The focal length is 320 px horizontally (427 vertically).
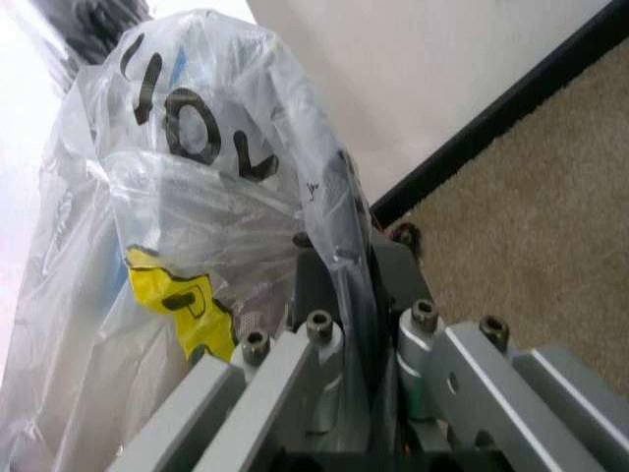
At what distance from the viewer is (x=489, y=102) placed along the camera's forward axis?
0.444 meters

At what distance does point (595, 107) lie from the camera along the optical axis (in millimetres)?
410

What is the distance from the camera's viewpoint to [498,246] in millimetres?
432

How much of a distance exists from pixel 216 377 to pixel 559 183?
1.597 ft

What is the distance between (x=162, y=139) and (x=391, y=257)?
10.1 centimetres

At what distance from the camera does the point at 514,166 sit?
1.480ft

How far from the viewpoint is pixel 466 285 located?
0.443m

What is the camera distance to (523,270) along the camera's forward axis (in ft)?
1.317

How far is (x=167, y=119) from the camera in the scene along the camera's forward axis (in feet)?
0.440

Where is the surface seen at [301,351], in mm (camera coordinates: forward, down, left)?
(75, 20, 2)

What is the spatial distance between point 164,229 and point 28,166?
39.7 cm

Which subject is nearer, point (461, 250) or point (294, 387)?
point (294, 387)

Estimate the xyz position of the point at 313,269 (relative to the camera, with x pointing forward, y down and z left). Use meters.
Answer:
(0.105, 0.007, -0.001)

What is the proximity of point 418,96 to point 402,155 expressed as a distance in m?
0.072

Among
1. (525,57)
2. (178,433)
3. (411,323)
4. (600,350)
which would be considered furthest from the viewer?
(525,57)

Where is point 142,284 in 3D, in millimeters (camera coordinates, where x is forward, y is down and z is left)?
(134, 14, 71)

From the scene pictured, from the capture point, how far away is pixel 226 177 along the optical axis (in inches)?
5.38

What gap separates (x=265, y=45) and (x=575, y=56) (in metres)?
0.488

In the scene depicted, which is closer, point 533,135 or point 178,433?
point 178,433

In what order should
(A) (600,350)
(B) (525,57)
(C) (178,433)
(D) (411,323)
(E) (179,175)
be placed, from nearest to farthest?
(C) (178,433) → (D) (411,323) → (E) (179,175) → (A) (600,350) → (B) (525,57)

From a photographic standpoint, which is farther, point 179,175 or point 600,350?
point 600,350

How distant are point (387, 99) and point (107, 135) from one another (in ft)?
1.145

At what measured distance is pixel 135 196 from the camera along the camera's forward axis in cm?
13.6
